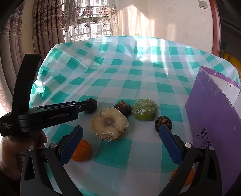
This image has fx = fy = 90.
- To pick up the wrapped green fruit at <144, 111>, how wide is it across? Use a full sentence.
- The wrapped green fruit at <144, 111> is approximately 5.2 centimeters in width.
- Who's closer to the camera, the wrapped green fruit at <144, 111> or the plastic-wrapped halved pale fruit at <109, 123>? Use a full sentence.
- Of the wrapped green fruit at <144, 111> and the plastic-wrapped halved pale fruit at <109, 123>, nearest the camera position is the plastic-wrapped halved pale fruit.
